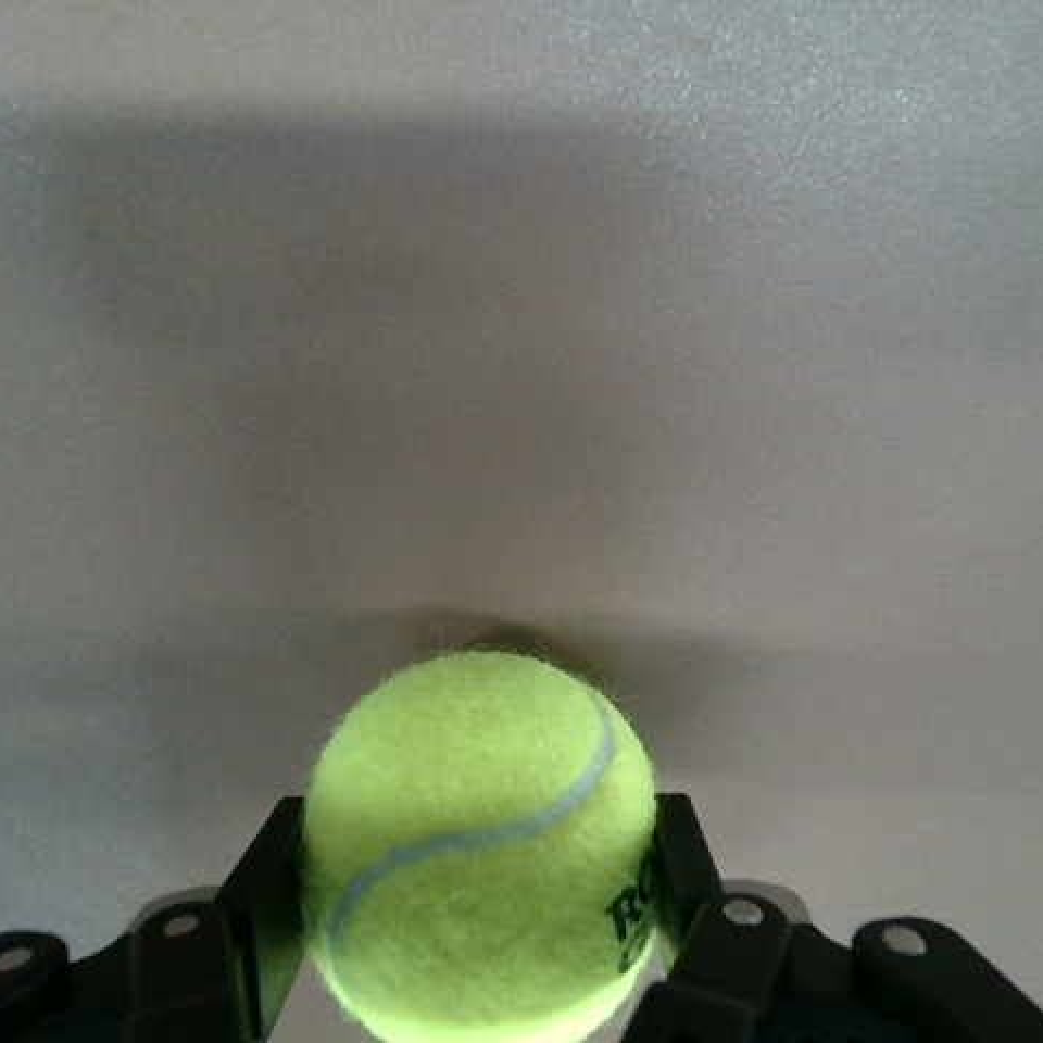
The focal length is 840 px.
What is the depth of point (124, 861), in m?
0.19
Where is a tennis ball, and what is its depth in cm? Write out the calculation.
Position in the image: (479, 820)
Edges: (305, 847), (648, 847)
Size in the image = 648 - 305 = 343 px
True size ≈ 5.4 cm
Distance from the camera = focal length * true size / size in the image = 840 * 5.4 / 343 = 13.2 cm
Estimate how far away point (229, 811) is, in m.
0.18
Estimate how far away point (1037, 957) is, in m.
0.20
